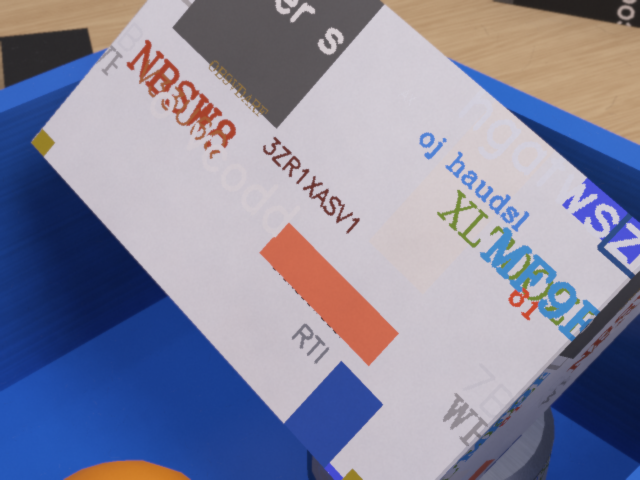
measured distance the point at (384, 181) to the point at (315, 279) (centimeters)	3
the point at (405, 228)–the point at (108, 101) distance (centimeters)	10
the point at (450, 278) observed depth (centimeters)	29
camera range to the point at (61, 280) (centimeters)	43
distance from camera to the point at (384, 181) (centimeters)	30
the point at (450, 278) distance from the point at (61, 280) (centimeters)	19
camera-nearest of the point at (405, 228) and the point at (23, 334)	point at (405, 228)
